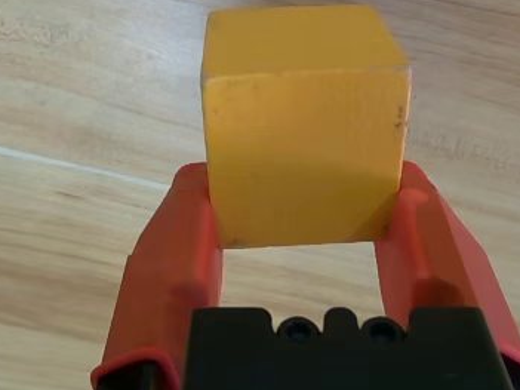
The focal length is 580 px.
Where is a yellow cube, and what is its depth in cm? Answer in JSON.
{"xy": [305, 85], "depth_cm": 11.1}
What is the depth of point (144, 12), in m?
0.21
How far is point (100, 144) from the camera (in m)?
0.23
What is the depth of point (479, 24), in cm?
20.8
